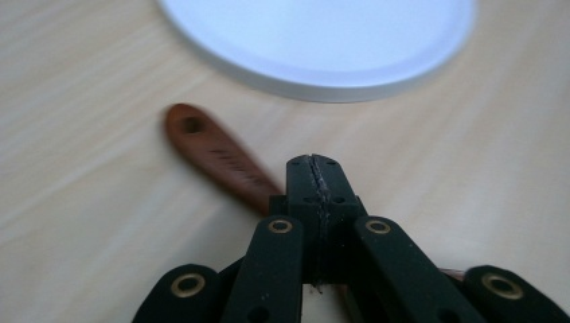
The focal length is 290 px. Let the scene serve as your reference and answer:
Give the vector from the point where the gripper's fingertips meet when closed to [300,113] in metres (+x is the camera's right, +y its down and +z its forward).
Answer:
(-0.002, -0.032, 0.039)

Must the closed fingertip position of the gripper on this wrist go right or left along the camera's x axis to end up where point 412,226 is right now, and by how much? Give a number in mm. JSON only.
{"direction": "right", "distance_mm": 48}

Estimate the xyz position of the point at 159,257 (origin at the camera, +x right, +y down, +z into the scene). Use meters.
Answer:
(-0.051, 0.038, 0.116)

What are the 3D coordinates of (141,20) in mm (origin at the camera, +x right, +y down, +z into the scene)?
(-84, -82, 170)

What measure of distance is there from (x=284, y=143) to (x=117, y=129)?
80 millimetres

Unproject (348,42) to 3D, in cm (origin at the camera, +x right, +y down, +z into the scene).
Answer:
(3.7, -6.9, 16.8)

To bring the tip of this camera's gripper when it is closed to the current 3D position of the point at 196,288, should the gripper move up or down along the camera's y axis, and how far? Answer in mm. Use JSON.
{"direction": "down", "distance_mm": 17}

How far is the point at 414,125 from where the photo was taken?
0.16 meters

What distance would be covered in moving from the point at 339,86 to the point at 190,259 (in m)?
0.11

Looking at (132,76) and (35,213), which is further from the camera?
(132,76)

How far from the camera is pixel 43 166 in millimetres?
127

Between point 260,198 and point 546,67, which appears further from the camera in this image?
point 546,67

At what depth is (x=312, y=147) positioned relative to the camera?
14.5cm

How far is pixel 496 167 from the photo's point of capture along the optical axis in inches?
5.91

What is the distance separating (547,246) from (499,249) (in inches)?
0.97

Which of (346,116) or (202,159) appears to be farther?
(346,116)

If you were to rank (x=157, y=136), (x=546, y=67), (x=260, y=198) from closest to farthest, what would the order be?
1. (x=260, y=198)
2. (x=157, y=136)
3. (x=546, y=67)

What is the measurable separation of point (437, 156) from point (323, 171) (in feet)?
0.28

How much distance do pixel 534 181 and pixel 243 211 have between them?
148 mm

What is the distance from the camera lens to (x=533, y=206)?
14.3 cm

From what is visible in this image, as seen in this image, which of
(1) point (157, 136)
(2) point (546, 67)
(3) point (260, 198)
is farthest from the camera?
(2) point (546, 67)

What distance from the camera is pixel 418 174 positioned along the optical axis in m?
0.14

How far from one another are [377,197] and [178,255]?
9.1 cm

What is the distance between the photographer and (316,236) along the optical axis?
0.08 m

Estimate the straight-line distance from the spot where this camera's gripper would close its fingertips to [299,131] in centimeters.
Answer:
4.1

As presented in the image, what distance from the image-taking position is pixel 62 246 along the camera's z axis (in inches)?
4.51

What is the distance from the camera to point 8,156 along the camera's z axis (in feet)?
0.42
